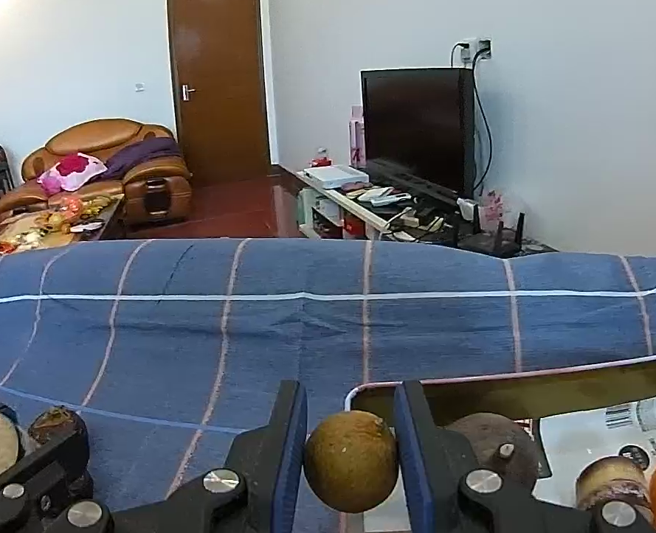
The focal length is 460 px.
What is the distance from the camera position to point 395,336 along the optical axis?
0.26 meters

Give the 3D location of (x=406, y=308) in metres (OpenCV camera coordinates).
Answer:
(0.047, 0.025, 0.267)

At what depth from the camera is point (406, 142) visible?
1.75 meters

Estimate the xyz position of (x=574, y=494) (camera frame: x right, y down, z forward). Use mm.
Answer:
(115, 107, 171)

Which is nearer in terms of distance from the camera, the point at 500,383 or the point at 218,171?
the point at 500,383

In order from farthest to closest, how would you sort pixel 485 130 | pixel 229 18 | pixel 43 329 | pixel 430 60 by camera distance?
pixel 229 18, pixel 430 60, pixel 485 130, pixel 43 329

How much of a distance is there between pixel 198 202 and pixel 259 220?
33.02 inches

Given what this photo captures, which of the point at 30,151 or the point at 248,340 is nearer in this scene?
the point at 248,340

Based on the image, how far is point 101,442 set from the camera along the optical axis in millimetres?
226

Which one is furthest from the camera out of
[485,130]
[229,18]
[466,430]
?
[229,18]

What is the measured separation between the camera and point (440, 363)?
0.823 ft

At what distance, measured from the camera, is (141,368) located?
0.28 metres

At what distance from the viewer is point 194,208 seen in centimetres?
353.9

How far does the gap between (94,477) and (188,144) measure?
4.21 m

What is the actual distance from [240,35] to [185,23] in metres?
0.54

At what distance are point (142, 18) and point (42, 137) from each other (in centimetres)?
141.6

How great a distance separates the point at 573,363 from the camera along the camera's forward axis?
233 millimetres

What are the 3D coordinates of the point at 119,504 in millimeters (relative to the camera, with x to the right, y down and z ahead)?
(-104, 117, 185)

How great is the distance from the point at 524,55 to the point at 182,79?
3414 mm

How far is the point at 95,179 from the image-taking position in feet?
9.93

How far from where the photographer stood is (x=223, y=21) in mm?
3764

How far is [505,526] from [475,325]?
0.20 metres

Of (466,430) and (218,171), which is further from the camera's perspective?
(218,171)
